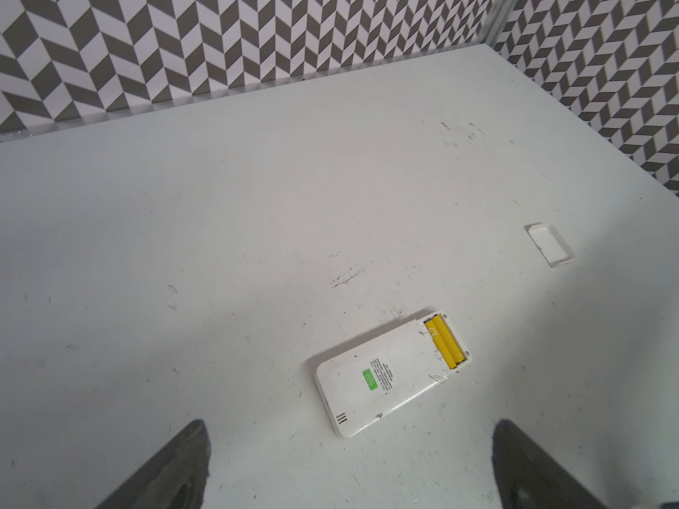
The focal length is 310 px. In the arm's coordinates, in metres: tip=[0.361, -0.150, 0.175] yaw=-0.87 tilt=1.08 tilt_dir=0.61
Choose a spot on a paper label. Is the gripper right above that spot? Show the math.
Paper label: pixel (374, 378)
Going straight down, the gripper lands at: (303, 468)
Offset right in the image: about 0.053 m
Offset up in the image: about 0.058 m
Image right, in the arm's axes = (cos(yaw), sin(yaw)) = (cos(-0.87), sin(-0.87)) = (0.645, -0.764)
Image up, in the arm's axes = (-sin(yaw), cos(yaw)) = (0.764, 0.645)
Move = offset right * image right + offset up * image up = 0.053 * (0.645, -0.764) + 0.058 * (0.764, 0.645) = (0.078, -0.003) m
New position = tip + move = (0.361, -0.150) + (0.078, -0.003) = (0.439, -0.153) m
Length of the move = sqrt(0.078^2 + (-0.003)^2) = 0.078 m
Lined up (within 0.02 m)? 0.078 >= 0.02, so no
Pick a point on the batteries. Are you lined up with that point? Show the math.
Batteries: pixel (444, 342)
Going straight down, the gripper lands at: (303, 468)
Offset right in the image: about 0.121 m
Offset up in the image: about 0.090 m
Image right, in the arm's axes = (cos(yaw), sin(yaw)) = (cos(-0.87), sin(-0.87)) = (0.645, -0.764)
Image up, in the arm's axes = (-sin(yaw), cos(yaw)) = (0.764, 0.645)
Move = offset right * image right + offset up * image up = 0.121 * (0.645, -0.764) + 0.090 * (0.764, 0.645) = (0.147, -0.034) m
New position = tip + move = (0.361, -0.150) + (0.147, -0.034) = (0.508, -0.184) m
Length of the move = sqrt(0.147^2 + (-0.034)^2) = 0.151 m
Lined up (within 0.02 m)? 0.151 >= 0.02, so no
